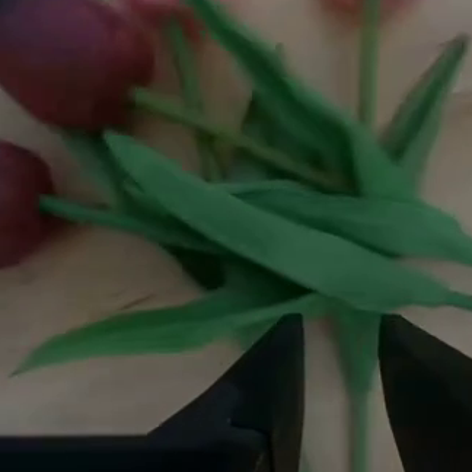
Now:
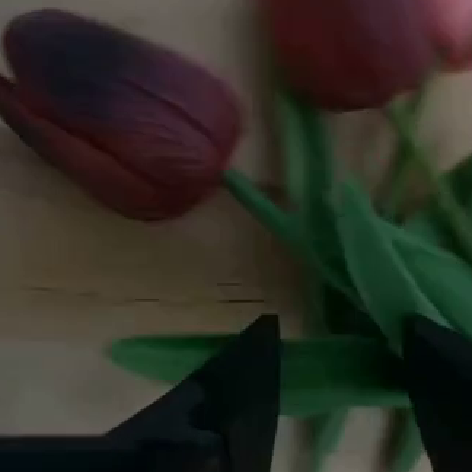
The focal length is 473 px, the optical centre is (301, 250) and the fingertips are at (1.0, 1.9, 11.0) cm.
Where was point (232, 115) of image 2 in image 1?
[27, 162]
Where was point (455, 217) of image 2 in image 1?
[265, 156]
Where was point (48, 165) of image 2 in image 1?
out of view
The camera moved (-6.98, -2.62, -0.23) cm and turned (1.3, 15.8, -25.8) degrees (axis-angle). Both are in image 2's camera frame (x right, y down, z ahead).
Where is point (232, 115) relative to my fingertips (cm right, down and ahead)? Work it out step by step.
Same point in image 1: (27, 162)
Lens distortion: small
Without the rotation = (27, 162) rotated by (-1.3, -15.8, 25.8) degrees = (-92, -11)
Shift in x = -92 − 232 = -324 px
Pixels from centre = -92 − 301 = -393 px
Depth = (focal length × move right − pixels from centre × move ahead) / shift = (473 × (-6.98) − (-393) × (-0.23)) / (-324) = (-3301.54 − 90.39) / (-324) = -3391.93 / (-324) = 10.5 cm
Right of the camera = (x − centre x) × depth / focal length = (232 − 301) × 10.5 / 473 = -1.5 cm
Down from the camera = (y − centre y) × depth / focal length = (115 − 250) × 10.5 / 473 = -3.0 cm
Offset = (right, down, depth) − fingertips = (-1.5, -3.0, 10.5) − (1.0, 1.9, 11.0) = (-2.5, -4.9, -0.5) cm
If I closed now, would that point be between the fingertips? no
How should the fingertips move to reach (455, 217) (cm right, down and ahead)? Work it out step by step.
Same point in image 1: (265, 156)
Lens distortion: small
Without the rotation = (265, 156) rotated by (-1.3, -15.8, 25.8) degrees = (178, 126)
Shift in x = 178 − 455 = -277 px
Pixels from centre = 178 − 301 = -123 px
Depth = (focal length × move right − pixels from centre × move ahead) / shift = (473 × (-6.98) − (-123) × (-0.23)) / (-277) = (-3301.54 − 28.29) / (-277) = -3329.83 / (-277) = 12.0 cm
Right of the camera = (x − centre x) × depth / focal length = (455 − 301) × 12.0 / 473 = 3.9 cm
Down from the camera = (y − centre y) × depth / focal length = (217 − 250) × 12.0 / 473 = -0.8 cm
Offset = (right, down, depth) − fingertips = (3.9, -0.8, 12.0) − (1.0, 1.9, 11.0) = (2.9, -2.7, 1.0) cm
If I closed now, would that point be between the fingertips? no
